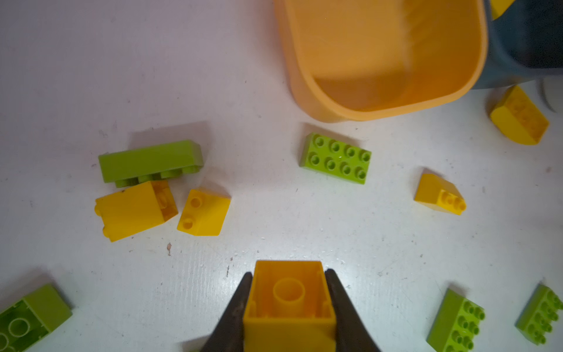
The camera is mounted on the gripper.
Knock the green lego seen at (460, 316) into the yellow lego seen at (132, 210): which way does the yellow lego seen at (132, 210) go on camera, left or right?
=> left
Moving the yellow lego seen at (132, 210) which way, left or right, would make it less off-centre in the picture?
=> right
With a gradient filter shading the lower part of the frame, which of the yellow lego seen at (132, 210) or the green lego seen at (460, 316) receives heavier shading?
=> the green lego
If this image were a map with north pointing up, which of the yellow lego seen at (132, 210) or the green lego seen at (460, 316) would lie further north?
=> the yellow lego
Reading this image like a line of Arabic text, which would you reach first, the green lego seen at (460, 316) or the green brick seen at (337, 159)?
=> the green lego
